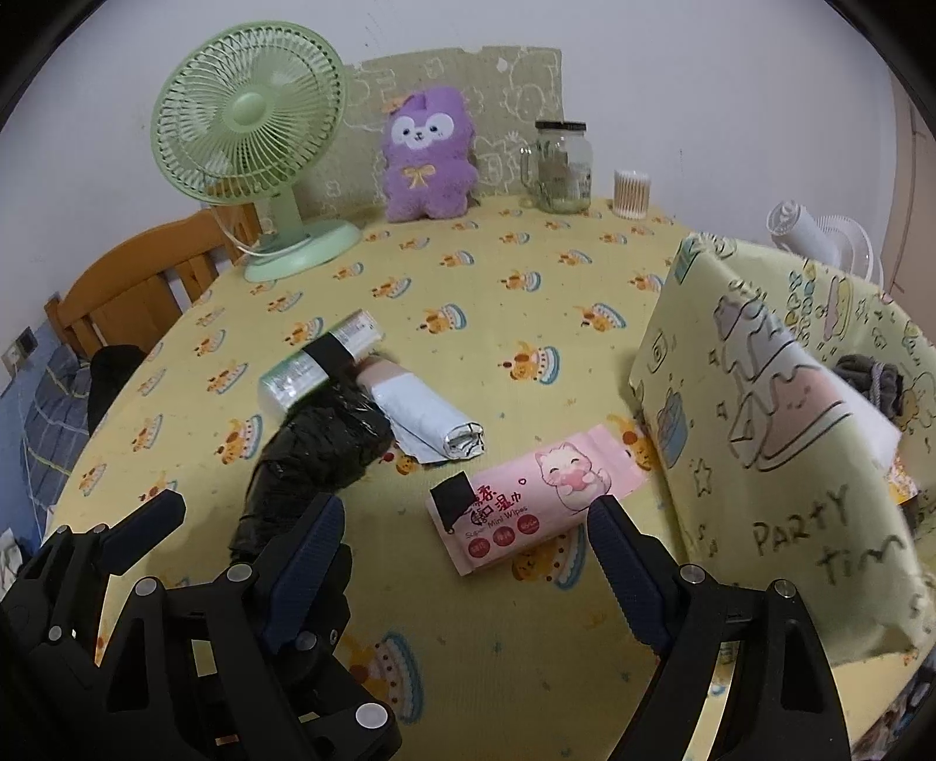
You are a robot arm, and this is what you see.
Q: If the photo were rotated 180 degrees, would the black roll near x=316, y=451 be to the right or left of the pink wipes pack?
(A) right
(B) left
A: A
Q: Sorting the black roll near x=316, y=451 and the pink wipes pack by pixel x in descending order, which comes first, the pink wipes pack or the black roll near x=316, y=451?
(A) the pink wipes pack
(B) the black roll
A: A
